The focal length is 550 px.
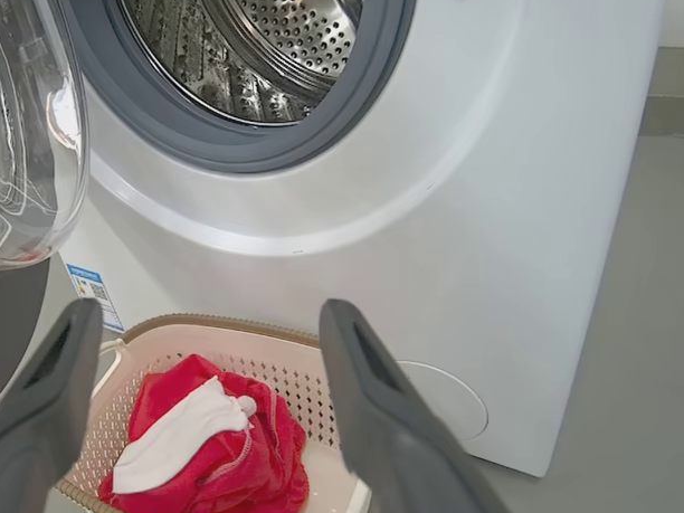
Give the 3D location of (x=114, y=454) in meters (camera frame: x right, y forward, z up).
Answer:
(-0.217, 0.509, -0.195)

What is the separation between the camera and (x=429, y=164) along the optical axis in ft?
1.329

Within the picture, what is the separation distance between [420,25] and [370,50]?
0.034m

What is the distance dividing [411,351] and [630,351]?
0.302m

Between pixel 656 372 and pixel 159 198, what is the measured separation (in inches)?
21.01

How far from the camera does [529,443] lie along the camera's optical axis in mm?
514

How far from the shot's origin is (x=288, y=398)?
0.562 m

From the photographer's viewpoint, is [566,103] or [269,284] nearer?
[566,103]

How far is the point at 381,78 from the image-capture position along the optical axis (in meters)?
0.387

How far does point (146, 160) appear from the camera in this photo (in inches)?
20.18

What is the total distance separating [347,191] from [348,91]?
84mm

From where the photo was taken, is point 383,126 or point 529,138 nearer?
point 529,138

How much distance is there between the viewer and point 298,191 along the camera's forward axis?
468mm

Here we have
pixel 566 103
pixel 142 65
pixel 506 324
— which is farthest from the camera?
pixel 142 65

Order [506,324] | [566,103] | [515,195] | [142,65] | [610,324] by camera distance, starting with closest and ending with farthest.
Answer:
[566,103] < [515,195] < [506,324] < [142,65] < [610,324]

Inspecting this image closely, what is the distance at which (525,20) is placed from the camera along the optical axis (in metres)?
0.324

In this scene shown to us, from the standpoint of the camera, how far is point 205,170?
0.497 meters

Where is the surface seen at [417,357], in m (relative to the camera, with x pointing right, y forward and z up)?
(0.059, 0.503, -0.085)

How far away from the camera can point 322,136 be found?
1.392 feet

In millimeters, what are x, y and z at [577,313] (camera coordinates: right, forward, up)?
(151, 421, -37)

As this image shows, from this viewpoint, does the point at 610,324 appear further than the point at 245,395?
Yes

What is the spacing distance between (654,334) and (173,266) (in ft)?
1.720

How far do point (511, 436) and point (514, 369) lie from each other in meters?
0.079
